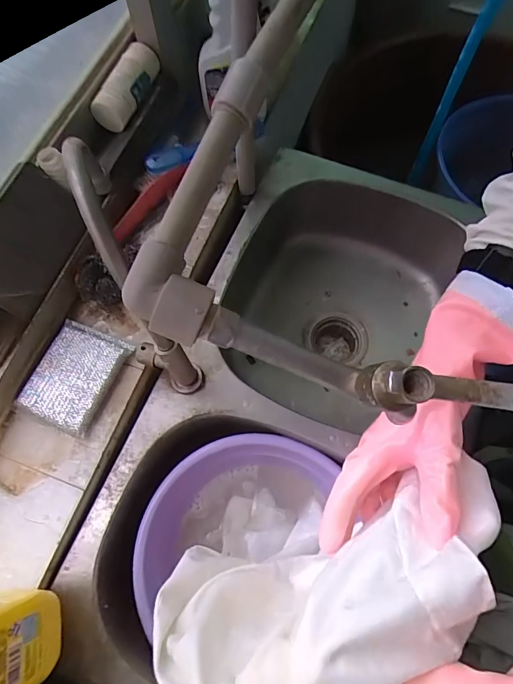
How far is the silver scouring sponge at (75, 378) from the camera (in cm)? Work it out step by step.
Opposite edges: (100, 331), (47, 423)
True size ≈ 13.1 cm
Size in pixels = √((100 − 47)² + (423 − 331)²) = 106 px
Focal length ≈ 420 px
Distance from the camera = focal length × true size ÷ size in pixels = 420 × 13.1 ÷ 106 = 51.9 cm
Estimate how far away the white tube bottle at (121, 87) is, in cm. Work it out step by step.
Opposite edges: (152, 49), (101, 126)
True size ≈ 12.4 cm
Size in pixels = √((152 − 101)² + (126 − 49)²) = 92 px
Distance from the camera = focal length × true size ÷ size in pixels = 420 × 12.4 ÷ 92 = 56.6 cm
